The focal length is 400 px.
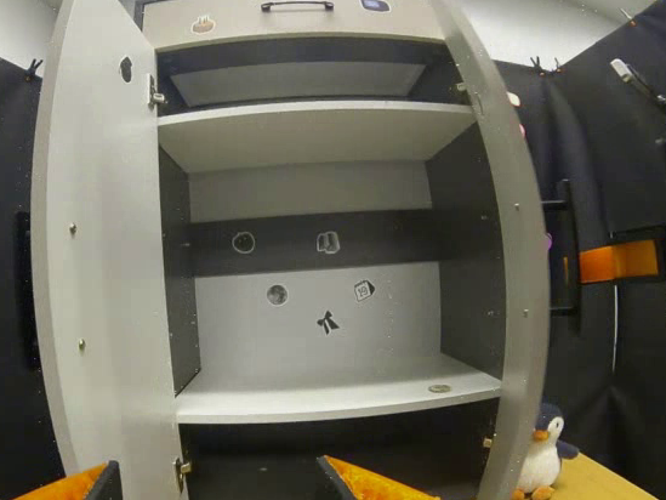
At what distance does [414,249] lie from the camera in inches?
30.47

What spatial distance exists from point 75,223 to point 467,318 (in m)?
0.603

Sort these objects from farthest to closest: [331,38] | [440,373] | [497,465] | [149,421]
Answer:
[440,373] → [331,38] → [497,465] → [149,421]

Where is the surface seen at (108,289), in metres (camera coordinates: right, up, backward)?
(-0.183, -0.034, -0.284)

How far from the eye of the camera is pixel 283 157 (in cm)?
68.6

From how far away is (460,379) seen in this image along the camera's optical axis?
1.841 feet

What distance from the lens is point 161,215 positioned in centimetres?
50.4

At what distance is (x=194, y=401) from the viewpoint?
485mm

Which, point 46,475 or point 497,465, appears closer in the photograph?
point 497,465

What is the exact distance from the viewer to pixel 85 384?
220 mm

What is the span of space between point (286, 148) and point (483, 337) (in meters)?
0.470

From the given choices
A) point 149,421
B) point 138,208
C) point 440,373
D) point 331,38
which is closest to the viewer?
point 149,421

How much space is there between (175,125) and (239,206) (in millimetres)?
275

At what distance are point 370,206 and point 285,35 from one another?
0.394m

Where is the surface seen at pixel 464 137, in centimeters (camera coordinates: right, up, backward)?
(22.2, 20.7, -59.1)

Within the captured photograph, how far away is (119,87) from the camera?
329mm

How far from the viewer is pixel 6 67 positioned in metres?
0.726

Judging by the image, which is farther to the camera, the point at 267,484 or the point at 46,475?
the point at 46,475

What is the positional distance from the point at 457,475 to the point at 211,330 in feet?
1.800

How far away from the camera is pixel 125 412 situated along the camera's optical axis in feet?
0.916

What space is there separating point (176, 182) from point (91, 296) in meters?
0.402

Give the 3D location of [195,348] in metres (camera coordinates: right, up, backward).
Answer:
(-0.245, -0.204, -0.661)

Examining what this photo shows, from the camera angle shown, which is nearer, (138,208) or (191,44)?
(138,208)
